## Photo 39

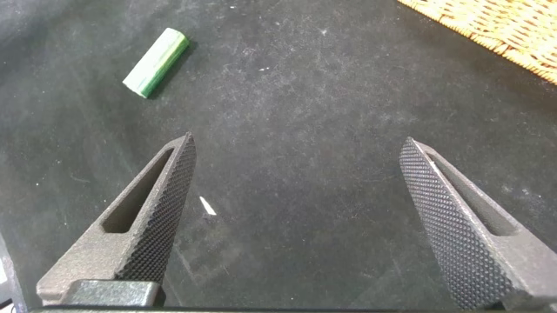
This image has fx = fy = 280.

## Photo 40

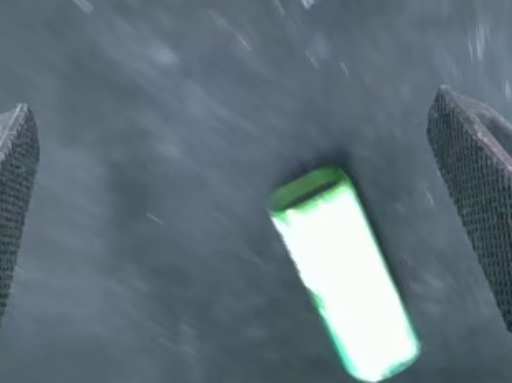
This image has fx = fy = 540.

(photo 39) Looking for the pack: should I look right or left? left
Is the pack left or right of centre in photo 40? right
